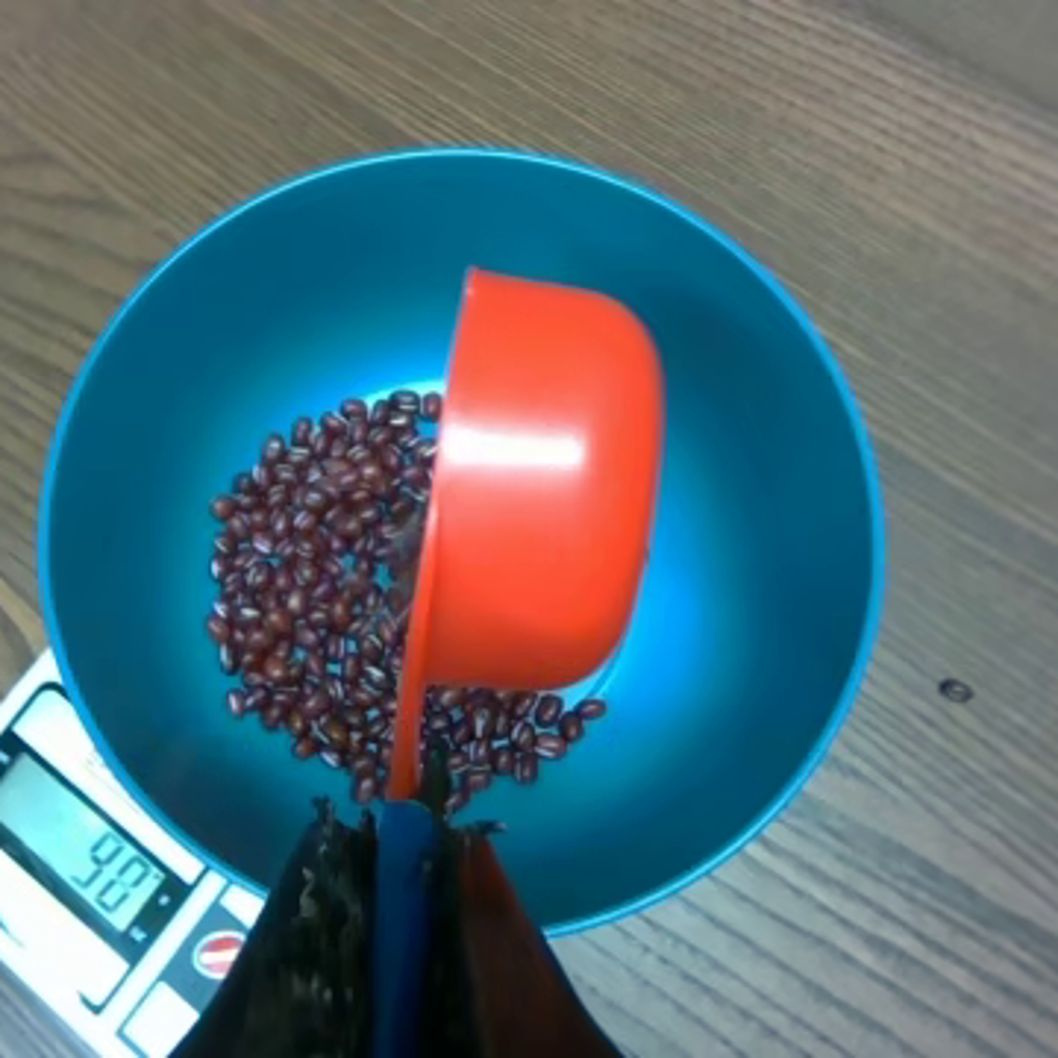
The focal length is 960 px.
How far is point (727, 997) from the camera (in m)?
0.254
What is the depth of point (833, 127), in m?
0.351
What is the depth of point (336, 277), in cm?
24.1
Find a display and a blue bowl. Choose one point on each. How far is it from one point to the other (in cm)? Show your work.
Display: pixel (57, 824), depth: about 25.2 cm
Blue bowl: pixel (292, 312), depth: about 24.4 cm
Offset in the image plane: about 14.8 cm
Depth offset = 25.2 - 24.4 = 0.8 cm
Total distance = sqrt(offset in the image plane^2 + depth offset^2) = sqrt(14.8^2 + 0.8^2) = 14.8 cm
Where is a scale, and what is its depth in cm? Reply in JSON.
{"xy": [89, 900], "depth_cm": 24.7}
